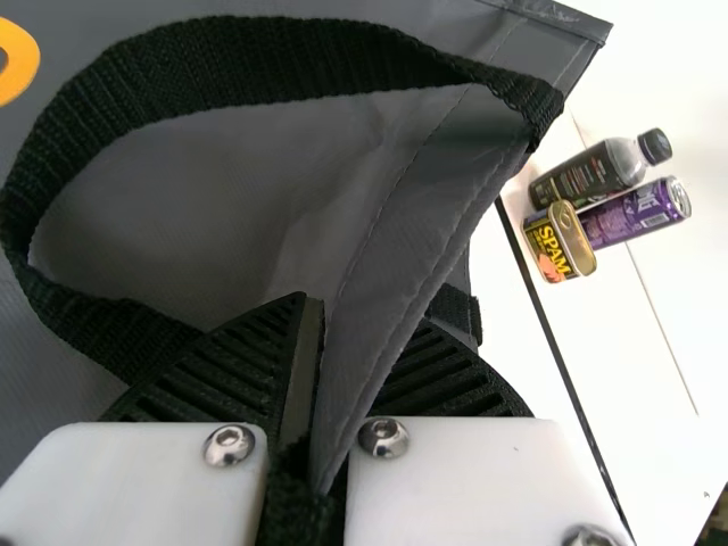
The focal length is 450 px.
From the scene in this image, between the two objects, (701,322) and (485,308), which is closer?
(485,308)

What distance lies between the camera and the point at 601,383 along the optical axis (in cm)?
58.2

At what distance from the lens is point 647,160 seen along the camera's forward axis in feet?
1.71

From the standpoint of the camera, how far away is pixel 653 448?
605 millimetres

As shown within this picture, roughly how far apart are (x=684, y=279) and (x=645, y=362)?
15.5 centimetres

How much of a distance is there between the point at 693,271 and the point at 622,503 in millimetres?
379

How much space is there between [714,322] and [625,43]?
45.9 cm

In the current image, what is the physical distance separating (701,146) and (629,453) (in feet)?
1.49

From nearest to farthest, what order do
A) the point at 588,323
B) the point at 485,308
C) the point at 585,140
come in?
the point at 485,308 < the point at 588,323 < the point at 585,140

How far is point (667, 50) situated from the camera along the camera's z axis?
65.6 centimetres

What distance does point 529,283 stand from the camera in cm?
55.7

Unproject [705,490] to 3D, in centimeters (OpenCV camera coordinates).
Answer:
(50.5, 33.2, 65.0)

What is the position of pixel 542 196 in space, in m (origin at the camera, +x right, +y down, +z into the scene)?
(0.241, -0.095, 0.599)

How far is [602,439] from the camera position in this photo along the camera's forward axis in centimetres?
54.7

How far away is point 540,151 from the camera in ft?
2.20

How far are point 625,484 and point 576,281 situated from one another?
262 millimetres

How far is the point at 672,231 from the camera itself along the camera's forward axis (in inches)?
27.49

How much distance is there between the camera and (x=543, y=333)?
1.779 ft

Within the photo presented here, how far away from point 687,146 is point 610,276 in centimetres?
22.5

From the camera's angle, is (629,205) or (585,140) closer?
(629,205)

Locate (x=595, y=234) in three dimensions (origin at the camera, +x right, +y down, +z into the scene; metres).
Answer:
(0.303, -0.041, 0.578)

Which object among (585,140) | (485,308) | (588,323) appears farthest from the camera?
(585,140)
